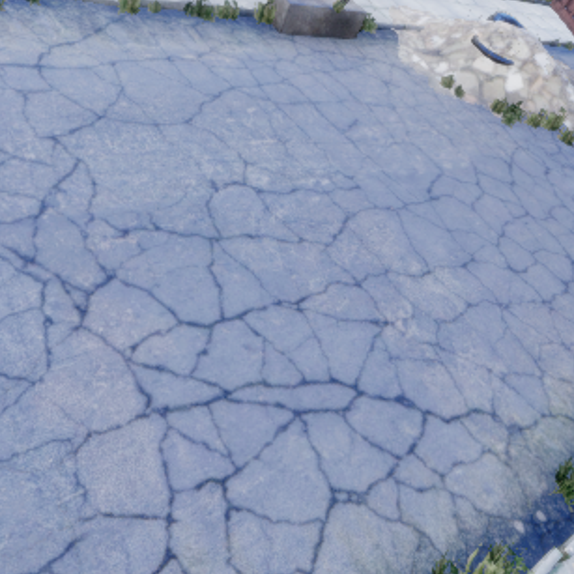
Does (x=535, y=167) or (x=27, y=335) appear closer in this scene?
(x=27, y=335)

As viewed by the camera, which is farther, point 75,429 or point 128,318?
point 128,318

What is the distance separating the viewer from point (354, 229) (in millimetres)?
7024

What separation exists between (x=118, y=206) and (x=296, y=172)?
227cm

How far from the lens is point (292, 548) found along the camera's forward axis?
450 cm

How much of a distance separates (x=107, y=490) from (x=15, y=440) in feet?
2.27

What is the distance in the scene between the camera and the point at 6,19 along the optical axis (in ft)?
25.3

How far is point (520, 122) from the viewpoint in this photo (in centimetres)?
1064

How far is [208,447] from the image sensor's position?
4.80 m

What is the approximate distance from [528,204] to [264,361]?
213 inches

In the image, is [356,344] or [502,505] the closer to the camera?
[502,505]

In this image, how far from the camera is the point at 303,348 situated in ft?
18.5

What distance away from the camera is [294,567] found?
14.5 ft

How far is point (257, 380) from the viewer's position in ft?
17.4

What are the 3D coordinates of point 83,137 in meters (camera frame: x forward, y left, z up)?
(6.65, 2.17, 1.67)

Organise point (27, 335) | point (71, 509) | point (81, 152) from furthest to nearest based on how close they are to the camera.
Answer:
1. point (81, 152)
2. point (27, 335)
3. point (71, 509)

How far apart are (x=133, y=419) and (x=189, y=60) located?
5.58m

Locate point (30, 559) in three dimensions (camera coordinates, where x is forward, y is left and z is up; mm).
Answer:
(4063, 1440, -1520)

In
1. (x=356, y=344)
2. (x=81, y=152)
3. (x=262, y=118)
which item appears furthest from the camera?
(x=262, y=118)

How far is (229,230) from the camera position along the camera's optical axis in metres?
6.37

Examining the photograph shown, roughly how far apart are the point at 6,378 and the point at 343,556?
2.67 meters

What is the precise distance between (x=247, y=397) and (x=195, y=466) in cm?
69

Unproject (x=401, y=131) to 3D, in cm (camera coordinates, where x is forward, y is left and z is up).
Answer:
(901, -181, 246)
